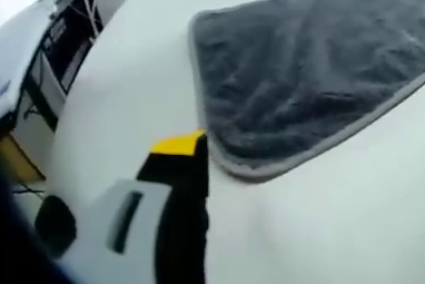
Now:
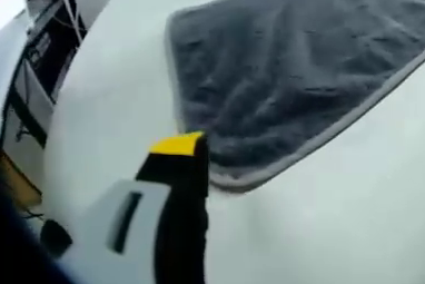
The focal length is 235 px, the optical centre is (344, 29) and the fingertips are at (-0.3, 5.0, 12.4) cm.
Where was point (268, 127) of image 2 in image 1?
[288, 125]
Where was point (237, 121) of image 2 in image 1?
[257, 118]
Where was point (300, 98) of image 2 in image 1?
[319, 101]
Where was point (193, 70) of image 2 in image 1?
[216, 69]
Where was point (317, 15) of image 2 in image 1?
[337, 25]
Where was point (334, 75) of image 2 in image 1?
[351, 82]
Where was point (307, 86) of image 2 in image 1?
[325, 90]
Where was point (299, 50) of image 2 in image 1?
[318, 57]
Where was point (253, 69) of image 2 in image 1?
[275, 72]
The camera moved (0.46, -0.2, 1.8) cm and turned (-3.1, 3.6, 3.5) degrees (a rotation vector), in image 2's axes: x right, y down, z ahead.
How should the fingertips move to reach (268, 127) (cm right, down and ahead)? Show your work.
In image 1: (288, 125)
Lens distortion: too large to triangulate
Estimated depth ≈ 16.6 cm
Right of the camera ≈ -5.9 cm
Down from the camera ≈ 7.6 cm
From the fingertips = (right, down, depth) - fingertips = (-5.9, 7.6, 16.6) - (-0.3, 5.0, 12.4) = (-5.6, 2.6, 4.2) cm
If I closed now, would that point be between the fingertips? no
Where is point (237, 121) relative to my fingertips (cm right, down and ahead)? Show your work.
In image 1: (257, 118)
Lens distortion: too large to triangulate
Estimated depth ≈ 16.7 cm
Right of the camera ≈ -8.7 cm
Down from the camera ≈ 7.5 cm
From the fingertips = (right, down, depth) - fingertips = (-8.7, 7.5, 16.7) - (-0.3, 5.0, 12.4) = (-8.4, 2.5, 4.3) cm
If I closed now, would that point be between the fingertips? no
